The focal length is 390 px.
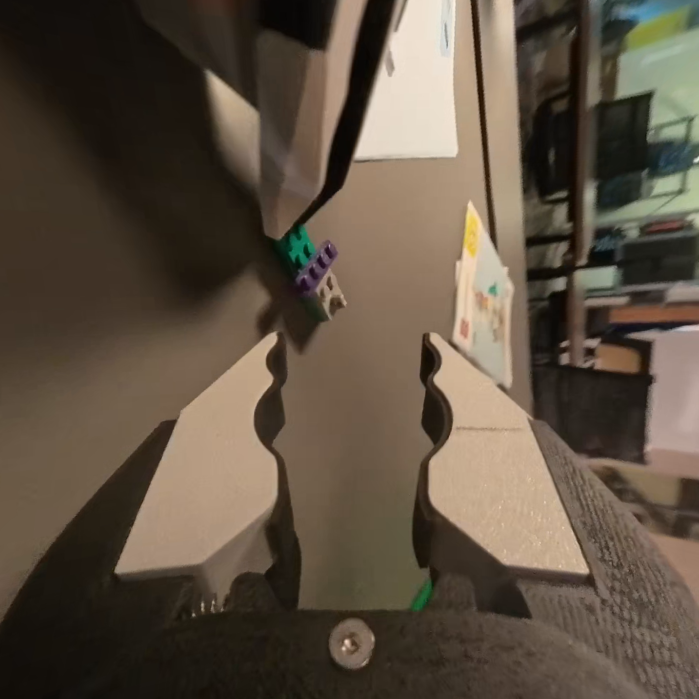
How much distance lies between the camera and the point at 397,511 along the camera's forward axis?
24.4 centimetres

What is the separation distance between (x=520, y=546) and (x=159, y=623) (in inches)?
2.23

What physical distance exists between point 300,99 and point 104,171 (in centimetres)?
5.5

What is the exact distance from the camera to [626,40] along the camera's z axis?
4.713 m

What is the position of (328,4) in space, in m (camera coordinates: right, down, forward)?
(-0.004, -0.066, 0.079)

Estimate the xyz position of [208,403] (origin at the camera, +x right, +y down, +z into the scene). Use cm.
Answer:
(-3.5, 1.4, 9.8)

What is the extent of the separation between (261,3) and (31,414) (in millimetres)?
102

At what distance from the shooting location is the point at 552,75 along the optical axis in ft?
13.923

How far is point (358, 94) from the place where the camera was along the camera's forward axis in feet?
0.420

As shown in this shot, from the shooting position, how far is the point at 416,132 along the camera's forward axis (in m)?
0.259

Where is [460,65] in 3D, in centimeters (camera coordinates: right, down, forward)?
(8.9, -22.5, 32.8)

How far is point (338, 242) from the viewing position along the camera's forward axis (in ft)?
0.626

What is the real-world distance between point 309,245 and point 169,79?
2.54 inches

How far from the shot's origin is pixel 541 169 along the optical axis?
2.550 meters

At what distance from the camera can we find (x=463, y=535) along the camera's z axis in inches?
2.56

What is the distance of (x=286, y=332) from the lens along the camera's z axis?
0.530ft

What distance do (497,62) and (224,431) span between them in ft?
1.603
